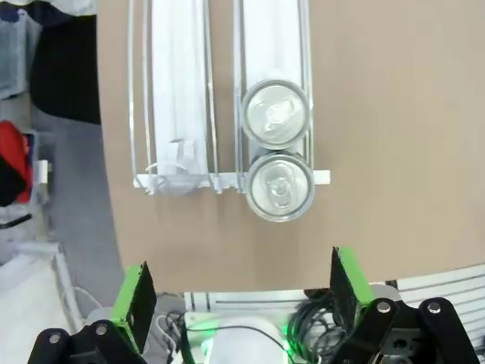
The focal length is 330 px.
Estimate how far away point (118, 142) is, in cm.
41.4
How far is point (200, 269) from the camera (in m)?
0.43
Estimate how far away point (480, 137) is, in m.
0.36
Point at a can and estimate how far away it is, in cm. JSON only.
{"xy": [275, 105], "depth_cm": 24.4}
